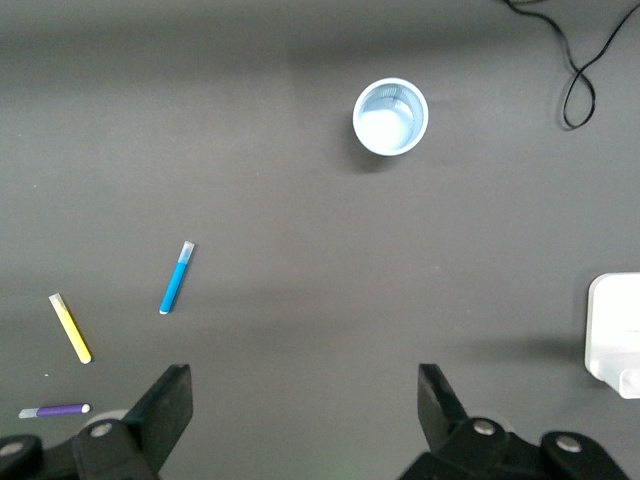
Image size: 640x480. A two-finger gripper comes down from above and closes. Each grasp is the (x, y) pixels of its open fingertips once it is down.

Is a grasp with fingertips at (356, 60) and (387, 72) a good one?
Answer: No

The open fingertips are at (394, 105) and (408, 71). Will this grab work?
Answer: Yes

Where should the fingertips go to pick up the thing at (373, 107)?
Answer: [[376, 77], [430, 125]]

